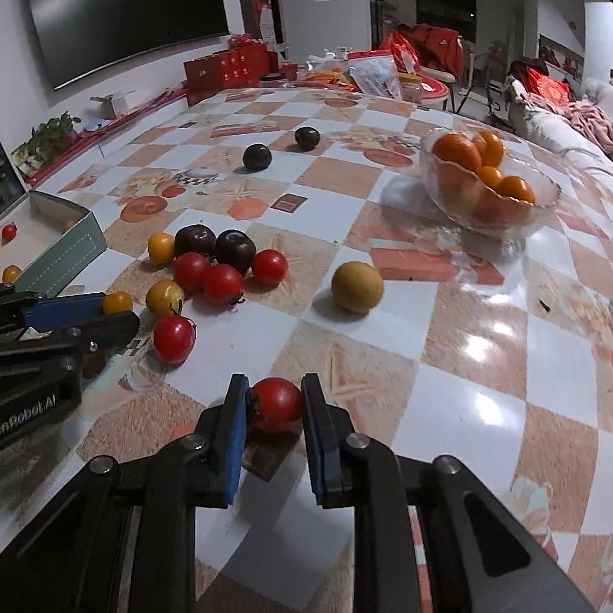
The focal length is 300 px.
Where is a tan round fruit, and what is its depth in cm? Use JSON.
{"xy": [358, 285], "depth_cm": 14.4}
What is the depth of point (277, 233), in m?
0.204
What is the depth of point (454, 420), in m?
0.114
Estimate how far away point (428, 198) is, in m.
0.218
